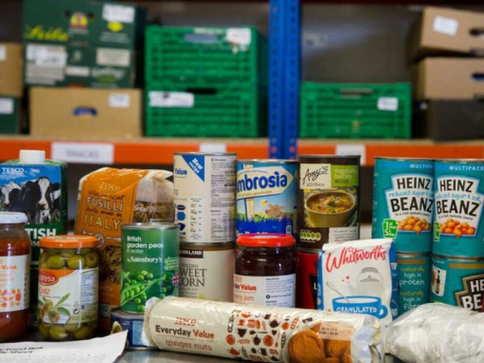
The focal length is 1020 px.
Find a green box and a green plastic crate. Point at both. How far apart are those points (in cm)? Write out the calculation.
Green box: at (355, 110), depth ≈ 341.7 cm
Green plastic crate: at (207, 112), depth ≈ 341.4 cm
Offset in the image plane ≈ 49.1 cm
Depth offset = 341.7 − 341.4 = 0.3 cm
Straight-line distance = √(offset in the image plane² + depth offset²) = √(49.1² + 0.3²) = 49.1 cm
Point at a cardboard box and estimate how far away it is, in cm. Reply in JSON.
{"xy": [473, 34], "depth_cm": 365.4}
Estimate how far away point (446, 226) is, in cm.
207.9
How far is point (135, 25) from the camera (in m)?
3.447
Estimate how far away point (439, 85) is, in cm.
343.8
